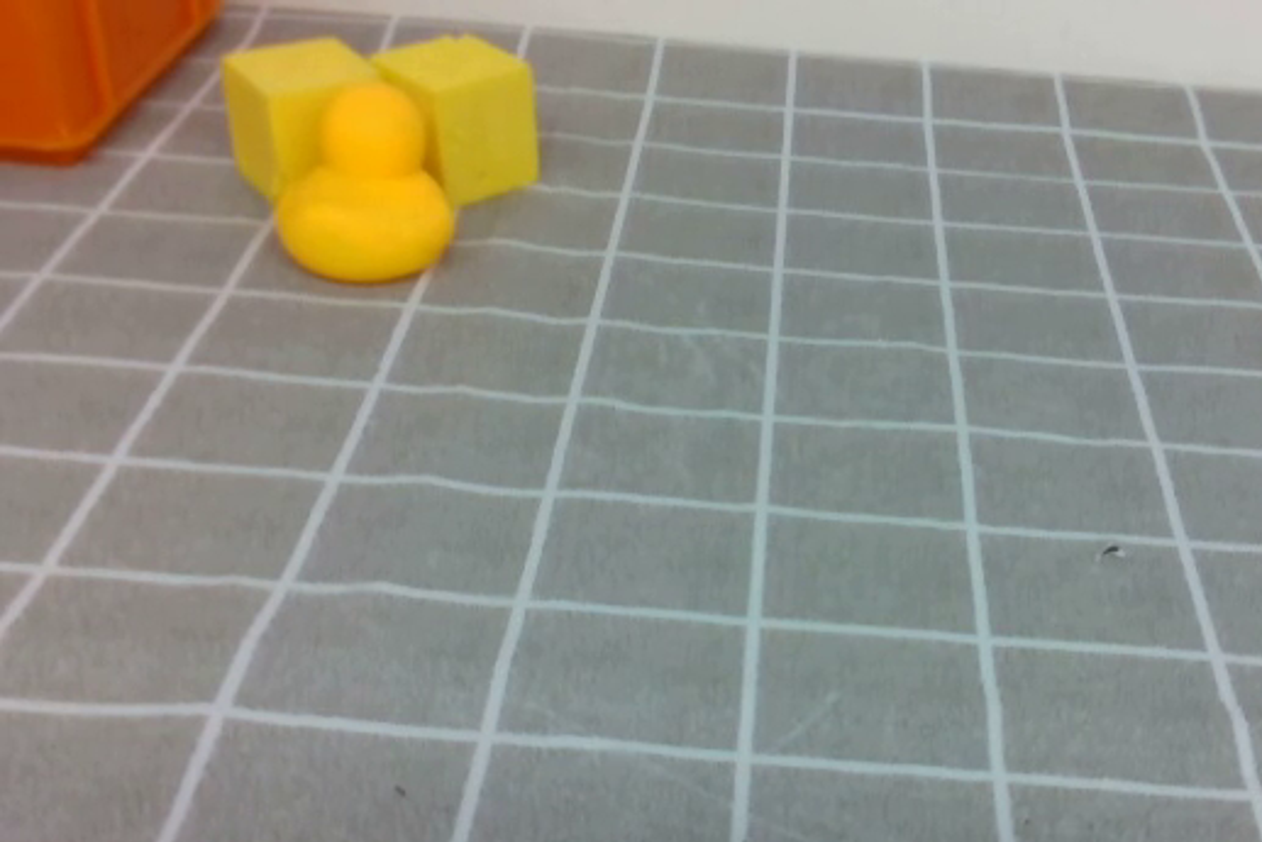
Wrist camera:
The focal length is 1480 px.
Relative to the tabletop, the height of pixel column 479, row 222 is 0.000 m.
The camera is 0.217 m above the tabletop.
